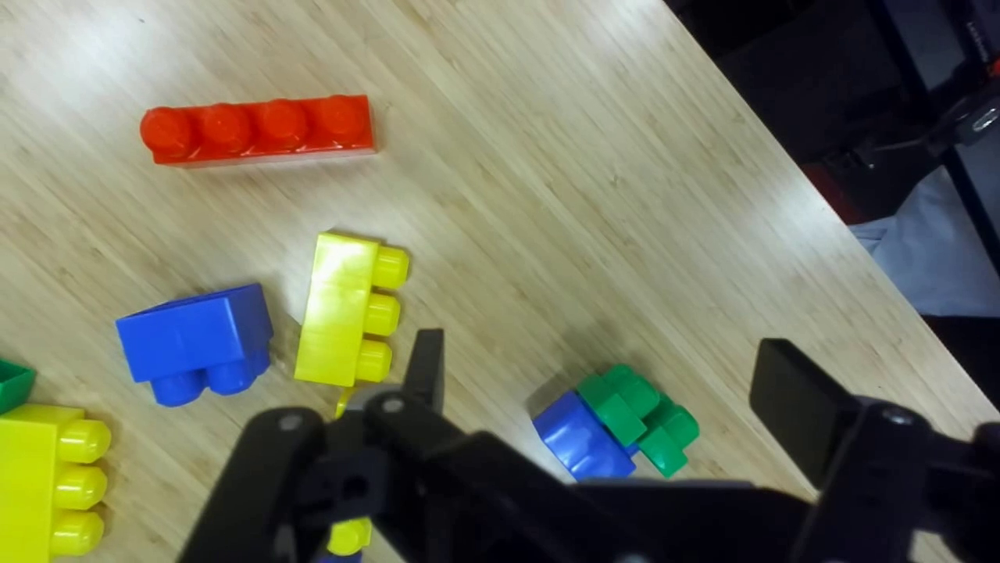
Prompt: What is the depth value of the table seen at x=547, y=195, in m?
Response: 0.394 m.

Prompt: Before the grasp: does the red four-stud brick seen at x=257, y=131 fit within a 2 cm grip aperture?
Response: No.

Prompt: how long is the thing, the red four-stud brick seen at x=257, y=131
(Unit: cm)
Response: 12.6 cm.

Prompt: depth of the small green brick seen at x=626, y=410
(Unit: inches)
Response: 13.7 in.

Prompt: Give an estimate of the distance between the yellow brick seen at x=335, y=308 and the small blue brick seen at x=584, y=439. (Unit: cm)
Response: 17.8 cm.

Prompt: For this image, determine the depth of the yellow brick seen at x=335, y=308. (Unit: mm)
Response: 362 mm.

